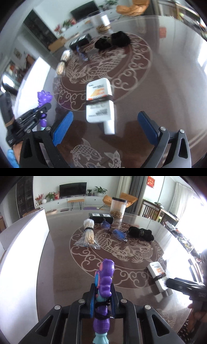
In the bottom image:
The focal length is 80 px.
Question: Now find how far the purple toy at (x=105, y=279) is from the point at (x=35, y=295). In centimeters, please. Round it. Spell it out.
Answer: fifteen centimetres

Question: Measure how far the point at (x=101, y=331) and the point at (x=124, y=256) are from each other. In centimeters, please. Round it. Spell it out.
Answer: eighteen centimetres

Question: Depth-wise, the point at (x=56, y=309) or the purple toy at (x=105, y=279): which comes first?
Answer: the point at (x=56, y=309)

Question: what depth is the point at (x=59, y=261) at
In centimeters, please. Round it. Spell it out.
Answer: eighteen centimetres

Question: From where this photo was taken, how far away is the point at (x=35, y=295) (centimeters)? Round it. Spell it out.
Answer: twelve centimetres

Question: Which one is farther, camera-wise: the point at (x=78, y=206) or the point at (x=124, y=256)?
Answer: the point at (x=78, y=206)

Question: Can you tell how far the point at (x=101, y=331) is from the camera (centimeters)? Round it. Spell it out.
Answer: eight centimetres

